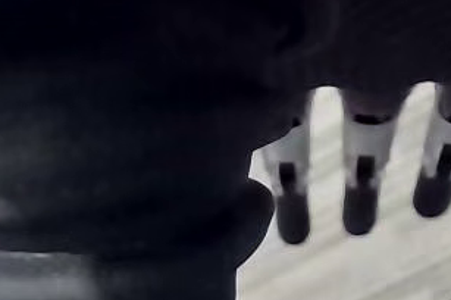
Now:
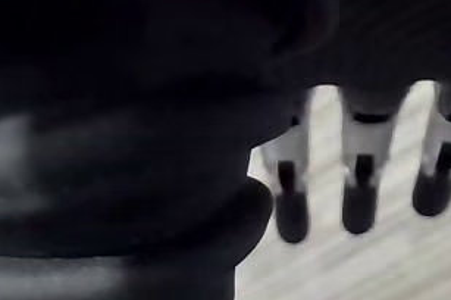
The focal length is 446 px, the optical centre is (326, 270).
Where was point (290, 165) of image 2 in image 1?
on the gripper
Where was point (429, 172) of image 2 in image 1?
on the gripper
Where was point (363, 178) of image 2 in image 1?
on the gripper
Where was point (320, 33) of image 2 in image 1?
on the gripper
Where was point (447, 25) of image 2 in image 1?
on the gripper
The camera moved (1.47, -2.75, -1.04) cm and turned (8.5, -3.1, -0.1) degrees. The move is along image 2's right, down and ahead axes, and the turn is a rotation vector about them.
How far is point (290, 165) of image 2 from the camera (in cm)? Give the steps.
Match in image 1: it moves with the camera, so can't triangulate
Estimated depth ~ 15.4 cm
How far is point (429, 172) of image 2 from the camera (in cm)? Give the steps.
Match in image 1: it moves with the camera, so can't triangulate
Estimated depth ~ 17.0 cm
